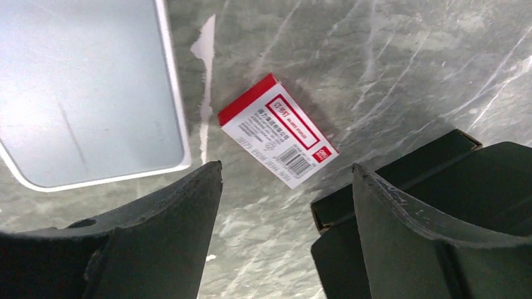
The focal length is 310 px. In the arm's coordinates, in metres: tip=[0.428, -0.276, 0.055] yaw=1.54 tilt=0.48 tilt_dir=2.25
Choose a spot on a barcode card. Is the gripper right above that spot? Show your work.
Barcode card: at (265, 120)
Spot straight below the gripper: (271, 141)
Offset right in the picture ≈ -0.003 m
Offset up in the picture ≈ 0.015 m
Picture right, in the arm's axes = (cos(yaw), sin(yaw)) = (cos(1.54), sin(1.54)) = (0.031, 1.000)
Picture up, in the arm's axes = (-sin(yaw), cos(yaw)) = (-1.000, 0.031)
Move = offset right * picture right + offset up * picture up = -0.003 * (0.031, 1.000) + 0.015 * (-1.000, 0.031) = (-0.015, -0.003) m
Target = tip + move = (0.428, -0.276) + (-0.015, -0.003) = (0.413, -0.279) m
Distance to move = sqrt((-0.015)^2 + (-0.003)^2) = 0.015 m
Lined up (within 0.02 m)? 0.015 < 0.02, so yes
